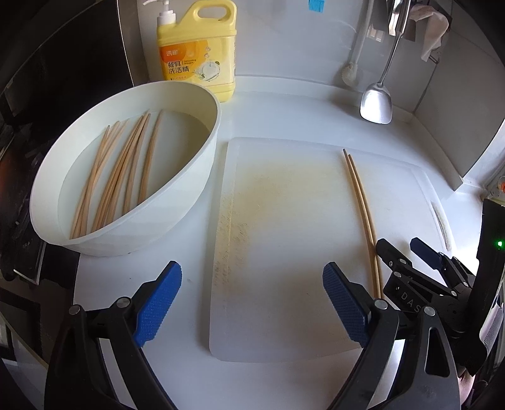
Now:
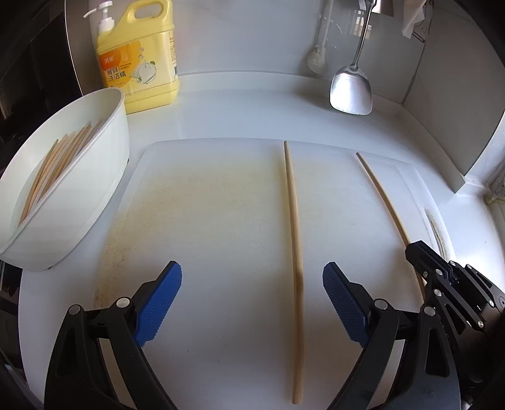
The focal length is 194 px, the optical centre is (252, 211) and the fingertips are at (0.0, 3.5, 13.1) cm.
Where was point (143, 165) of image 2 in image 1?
[233, 156]
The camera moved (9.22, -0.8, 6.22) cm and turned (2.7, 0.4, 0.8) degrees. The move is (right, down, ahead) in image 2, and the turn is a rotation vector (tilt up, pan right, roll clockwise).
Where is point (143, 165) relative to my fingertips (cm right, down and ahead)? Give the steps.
Match in image 1: (233, 156)
Lens distortion: too large to triangulate
Estimated depth ≈ 18.5 cm
Right of the camera ≈ -12.1 cm
Down from the camera ≈ -5.0 cm
Offset = (right, down, depth) - fingertips = (-12.1, -5.0, 18.5) - (0.0, 3.5, 13.1) = (-12.1, -8.5, 5.4) cm
Between the fingers? no
